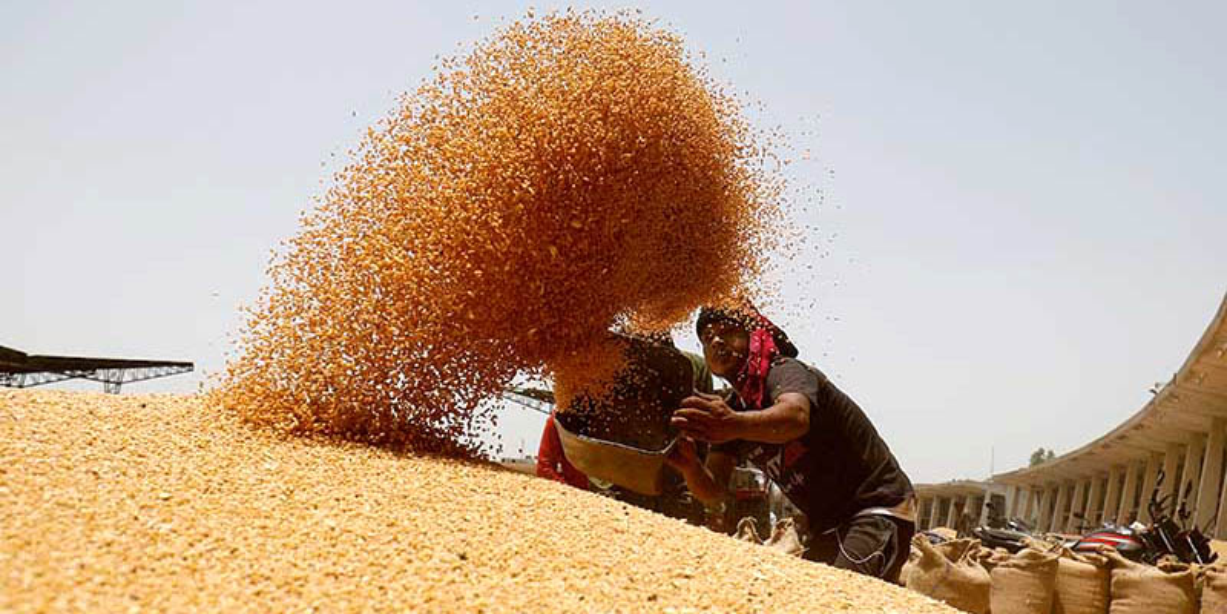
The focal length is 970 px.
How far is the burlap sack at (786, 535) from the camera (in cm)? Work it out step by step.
Edge pixels: (764, 545), (803, 545)
Actual size ≈ 16.2 cm
Size in the image = 803 − 764 = 39 px
Distance from the camera = focal length × actual size ÷ size in the image = 970 × 16.2 ÷ 39 = 402.9 cm
